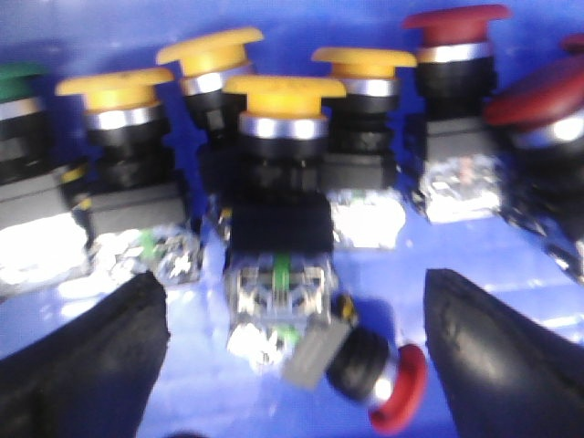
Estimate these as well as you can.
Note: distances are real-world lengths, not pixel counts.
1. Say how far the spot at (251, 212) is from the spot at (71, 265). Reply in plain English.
The segment joining the spot at (251, 212) and the spot at (71, 265) has a length of 7.3 cm.
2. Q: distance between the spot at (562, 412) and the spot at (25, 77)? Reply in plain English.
Going straight from the spot at (562, 412) to the spot at (25, 77) covers 17.6 cm.
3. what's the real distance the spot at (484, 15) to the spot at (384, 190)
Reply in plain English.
The distance of the spot at (484, 15) from the spot at (384, 190) is about 6.9 cm.
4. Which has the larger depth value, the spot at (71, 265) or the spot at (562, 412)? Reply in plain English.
Measured from the camera, the farther of the spot at (71, 265) and the spot at (562, 412) is the spot at (71, 265).
